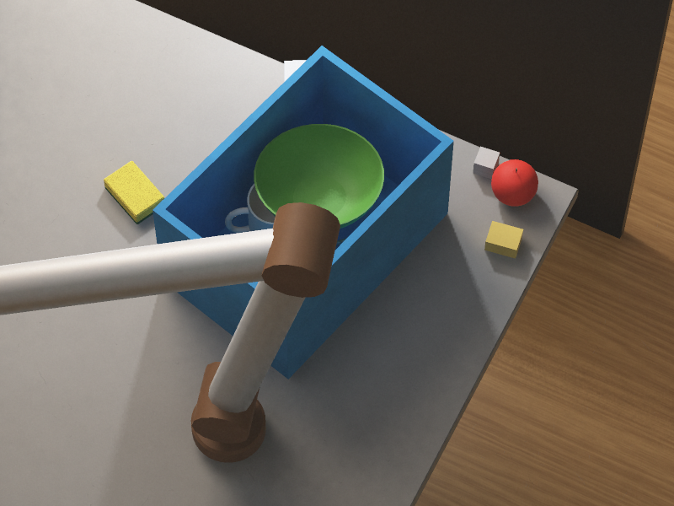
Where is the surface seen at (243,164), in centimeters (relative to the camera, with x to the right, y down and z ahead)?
(-14.3, -13.5, 376.8)

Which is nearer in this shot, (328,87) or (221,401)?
(221,401)

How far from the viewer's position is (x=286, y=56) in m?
4.62

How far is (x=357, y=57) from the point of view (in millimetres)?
4504

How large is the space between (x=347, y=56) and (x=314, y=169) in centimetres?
75.9

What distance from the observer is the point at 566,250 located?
4582 mm

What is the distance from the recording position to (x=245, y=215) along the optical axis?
3.88 m

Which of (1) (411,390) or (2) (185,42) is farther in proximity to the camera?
(2) (185,42)

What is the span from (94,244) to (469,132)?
0.94 m

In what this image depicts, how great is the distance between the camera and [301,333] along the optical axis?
3.66 meters

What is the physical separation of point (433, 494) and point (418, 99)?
72.6 centimetres

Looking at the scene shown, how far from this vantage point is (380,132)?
3.81 m

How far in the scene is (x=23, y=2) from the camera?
13.358ft

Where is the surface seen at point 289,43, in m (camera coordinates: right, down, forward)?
(-0.088, -0.387, 4.577)

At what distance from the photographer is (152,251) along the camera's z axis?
3.21m

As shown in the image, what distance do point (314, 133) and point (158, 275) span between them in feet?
2.17
